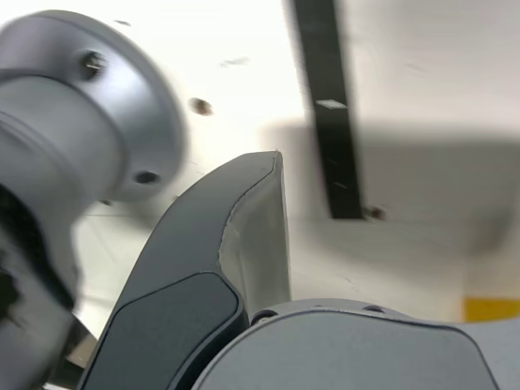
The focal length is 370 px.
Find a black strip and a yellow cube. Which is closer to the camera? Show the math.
Black strip: pixel (328, 96), depth ≈ 15.7 cm
Yellow cube: pixel (493, 307), depth ≈ 20.9 cm
Compare the depths: 15.7 < 20.9
Closer to the camera: black strip
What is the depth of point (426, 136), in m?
0.157
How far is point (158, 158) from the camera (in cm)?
18.7
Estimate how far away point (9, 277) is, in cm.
12.6
